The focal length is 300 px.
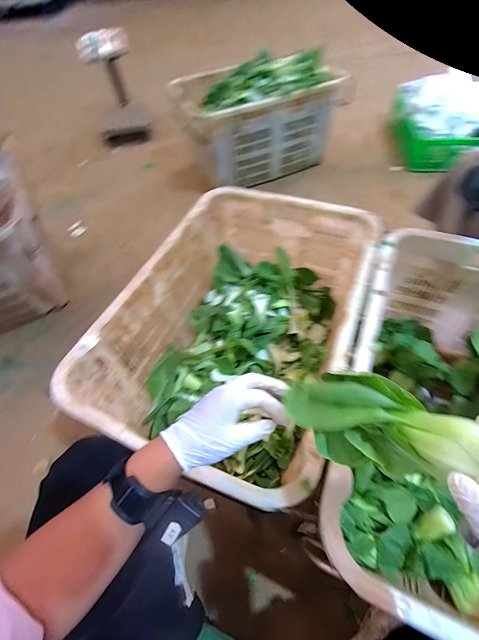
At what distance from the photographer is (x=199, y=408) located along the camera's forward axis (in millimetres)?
335

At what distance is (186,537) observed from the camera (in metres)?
0.647

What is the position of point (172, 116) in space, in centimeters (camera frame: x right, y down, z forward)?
(-32.0, -96.8, 143.8)

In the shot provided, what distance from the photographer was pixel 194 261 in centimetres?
82.5

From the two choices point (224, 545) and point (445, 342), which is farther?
point (445, 342)

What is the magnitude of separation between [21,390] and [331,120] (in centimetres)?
154.4

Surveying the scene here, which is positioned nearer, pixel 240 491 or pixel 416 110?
pixel 240 491

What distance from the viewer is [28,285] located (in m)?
0.952

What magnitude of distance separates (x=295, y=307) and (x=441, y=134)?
43.62 inches

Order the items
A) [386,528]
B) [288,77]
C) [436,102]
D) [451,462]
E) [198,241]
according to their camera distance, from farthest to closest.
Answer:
[436,102] → [288,77] → [198,241] → [386,528] → [451,462]

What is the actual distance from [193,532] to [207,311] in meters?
0.539

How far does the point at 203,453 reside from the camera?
303 mm

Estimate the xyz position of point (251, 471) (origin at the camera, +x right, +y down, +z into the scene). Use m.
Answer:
(0.028, 0.354, 0.705)

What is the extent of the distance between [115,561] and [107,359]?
0.376 metres

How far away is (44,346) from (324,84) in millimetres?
1491

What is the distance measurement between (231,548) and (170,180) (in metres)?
1.719

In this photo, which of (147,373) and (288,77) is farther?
(288,77)

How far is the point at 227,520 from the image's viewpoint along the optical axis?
26.92 inches

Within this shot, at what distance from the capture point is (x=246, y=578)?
0.621m

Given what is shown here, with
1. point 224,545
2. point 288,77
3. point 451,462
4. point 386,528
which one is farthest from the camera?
point 288,77

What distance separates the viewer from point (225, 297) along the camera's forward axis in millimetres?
914

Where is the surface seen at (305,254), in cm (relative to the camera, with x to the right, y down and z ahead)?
(19.3, -19.1, 88.5)

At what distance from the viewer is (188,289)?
84.5cm
